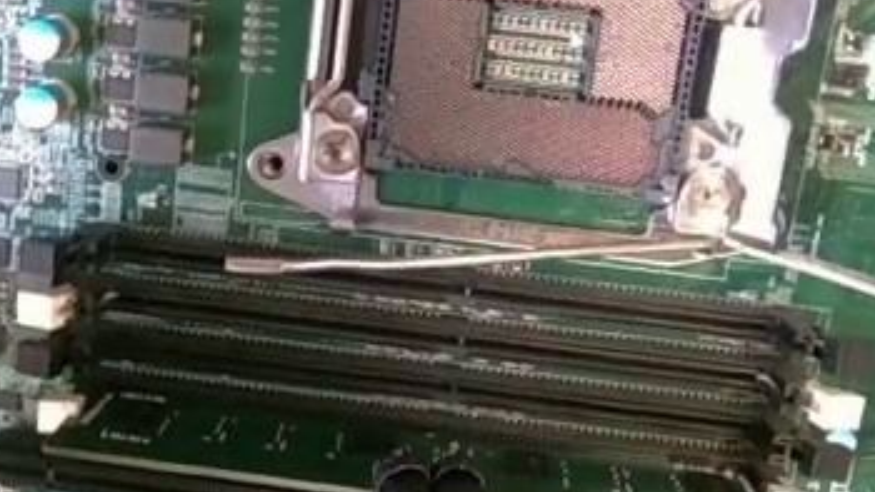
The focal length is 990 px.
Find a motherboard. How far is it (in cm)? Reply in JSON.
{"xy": [273, 51], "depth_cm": 18.8}
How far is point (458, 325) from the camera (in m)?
0.193
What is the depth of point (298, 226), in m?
0.194
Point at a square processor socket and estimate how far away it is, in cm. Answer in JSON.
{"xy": [546, 38], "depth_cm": 18.2}
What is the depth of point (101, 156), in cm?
19.4
